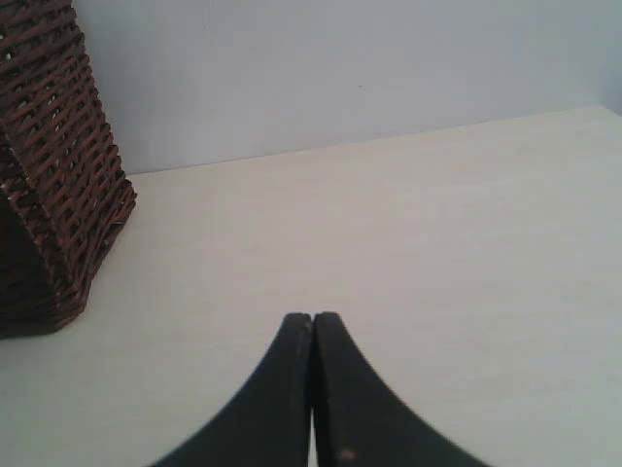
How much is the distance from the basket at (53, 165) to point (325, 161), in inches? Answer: About 13.5 inches
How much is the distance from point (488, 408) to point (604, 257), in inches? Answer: About 7.7 inches
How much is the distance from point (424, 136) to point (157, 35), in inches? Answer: About 14.8 inches
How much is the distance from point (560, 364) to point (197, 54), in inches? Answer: About 20.4 inches
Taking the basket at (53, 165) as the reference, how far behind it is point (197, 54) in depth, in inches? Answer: About 8.2 inches
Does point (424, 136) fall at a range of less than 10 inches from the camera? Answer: No
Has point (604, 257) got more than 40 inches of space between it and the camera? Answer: No
